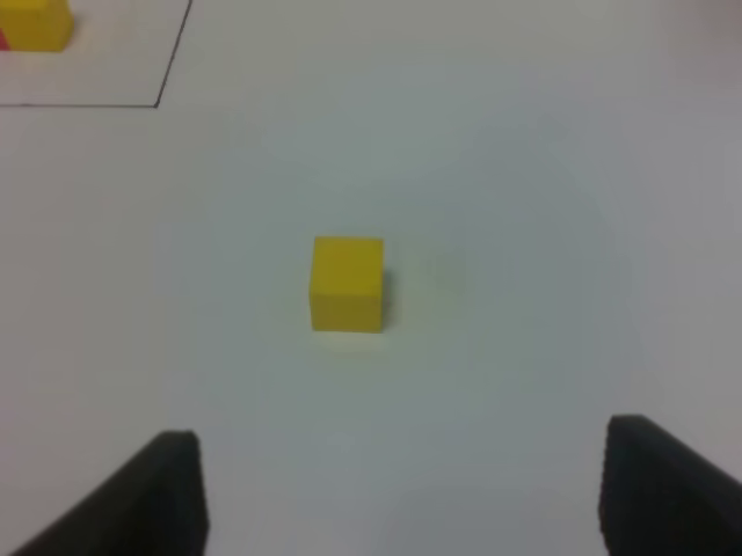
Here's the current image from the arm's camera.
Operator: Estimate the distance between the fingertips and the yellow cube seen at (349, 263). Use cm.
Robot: 27.4cm
